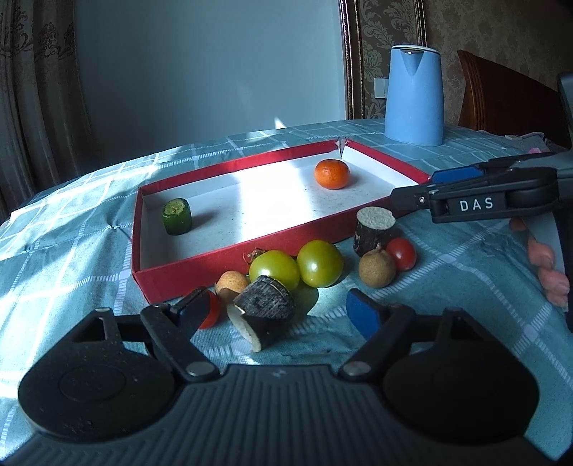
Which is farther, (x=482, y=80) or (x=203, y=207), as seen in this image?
(x=482, y=80)

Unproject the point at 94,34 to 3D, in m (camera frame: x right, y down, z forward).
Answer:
(-0.870, -0.911, 0.773)

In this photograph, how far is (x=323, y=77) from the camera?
1.017 metres

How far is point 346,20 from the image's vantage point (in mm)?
799

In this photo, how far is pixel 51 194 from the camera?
18.19 inches

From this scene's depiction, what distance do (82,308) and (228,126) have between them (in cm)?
106.7

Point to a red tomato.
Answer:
(211,315)

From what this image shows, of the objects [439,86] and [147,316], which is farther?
[439,86]

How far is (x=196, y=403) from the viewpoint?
4.7 centimetres

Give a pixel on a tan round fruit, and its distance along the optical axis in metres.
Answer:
(231,281), 0.175 metres

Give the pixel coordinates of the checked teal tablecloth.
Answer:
[448,287]

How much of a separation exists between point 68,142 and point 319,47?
46.28 inches

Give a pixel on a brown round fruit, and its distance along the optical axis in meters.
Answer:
(377, 268), 0.176 meters

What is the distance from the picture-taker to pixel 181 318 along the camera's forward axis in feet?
0.342

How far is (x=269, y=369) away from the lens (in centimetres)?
6.0

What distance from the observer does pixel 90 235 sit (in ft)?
0.908

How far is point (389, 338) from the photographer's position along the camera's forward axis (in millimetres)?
73

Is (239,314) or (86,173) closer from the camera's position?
(239,314)

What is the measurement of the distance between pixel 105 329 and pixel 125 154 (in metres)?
1.300

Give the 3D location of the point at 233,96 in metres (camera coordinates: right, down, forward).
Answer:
(-0.196, -0.562, 1.040)

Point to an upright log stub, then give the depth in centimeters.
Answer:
(374, 228), 19.9 centimeters

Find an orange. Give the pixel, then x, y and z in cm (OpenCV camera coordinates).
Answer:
[332,174], at (6.4, -6.4, 31.3)

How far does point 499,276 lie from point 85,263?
39.7 cm
